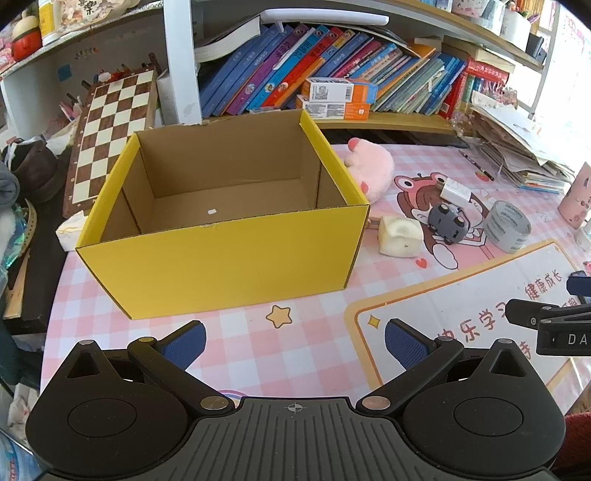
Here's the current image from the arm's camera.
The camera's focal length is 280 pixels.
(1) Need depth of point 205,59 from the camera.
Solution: Approximately 36.0 cm
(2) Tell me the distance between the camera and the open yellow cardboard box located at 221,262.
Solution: Approximately 21.8 cm
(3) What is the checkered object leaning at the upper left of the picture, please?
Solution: It is a brown and white chessboard.
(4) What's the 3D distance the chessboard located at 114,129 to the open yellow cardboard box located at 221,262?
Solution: Approximately 33.6 cm
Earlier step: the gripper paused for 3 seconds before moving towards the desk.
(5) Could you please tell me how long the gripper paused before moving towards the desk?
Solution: 3 seconds
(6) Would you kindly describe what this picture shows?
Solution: A black two-armed gripper faces a cluttered desk with a pink checked cover, holding an open yellow box, a pink plush toy, a roll of clear tape and other small items, with a chessboard to the left and a shelf of books behind.
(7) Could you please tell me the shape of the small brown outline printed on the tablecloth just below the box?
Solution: It is shaped like a five-pointed star.
